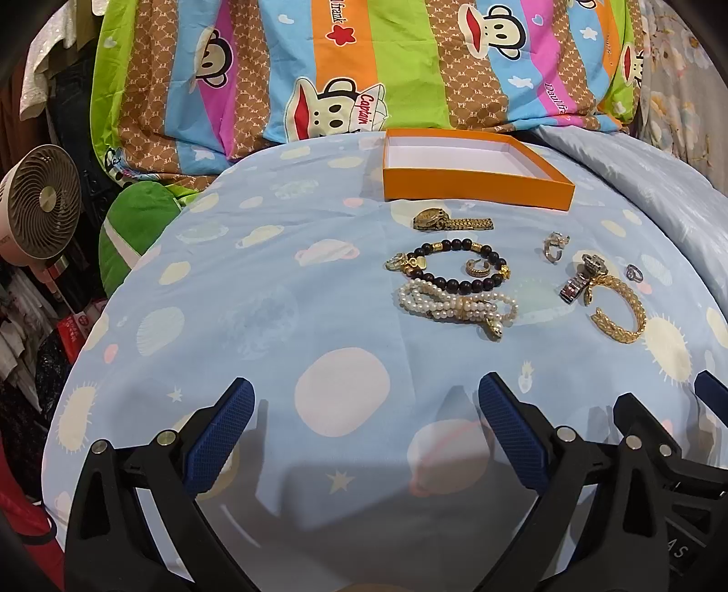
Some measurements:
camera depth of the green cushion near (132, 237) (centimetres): 42.7
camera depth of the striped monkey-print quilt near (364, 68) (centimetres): 46.1
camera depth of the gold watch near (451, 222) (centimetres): 22.3
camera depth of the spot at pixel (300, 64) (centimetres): 43.0
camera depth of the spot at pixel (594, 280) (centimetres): 15.8
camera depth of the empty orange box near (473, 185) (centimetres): 23.7
